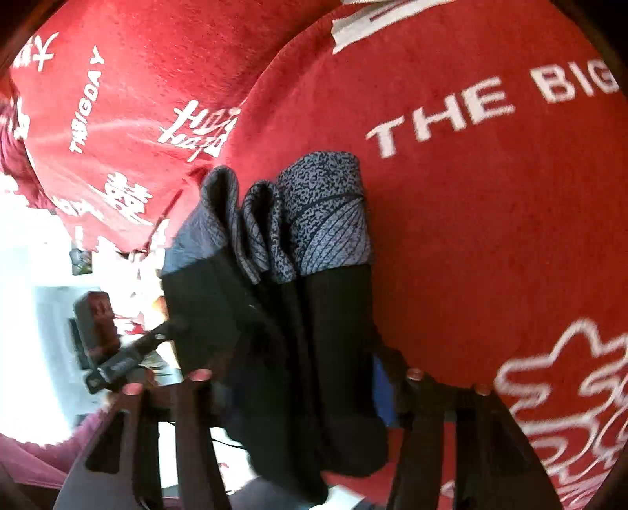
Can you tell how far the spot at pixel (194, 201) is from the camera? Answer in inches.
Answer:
16.0
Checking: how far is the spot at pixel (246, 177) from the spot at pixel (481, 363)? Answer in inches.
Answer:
10.0
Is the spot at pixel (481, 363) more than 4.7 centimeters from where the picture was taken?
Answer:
Yes
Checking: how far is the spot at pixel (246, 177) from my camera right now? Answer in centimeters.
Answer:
23.8
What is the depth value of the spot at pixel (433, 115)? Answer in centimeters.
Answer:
9.8
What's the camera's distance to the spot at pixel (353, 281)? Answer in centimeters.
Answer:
9.0
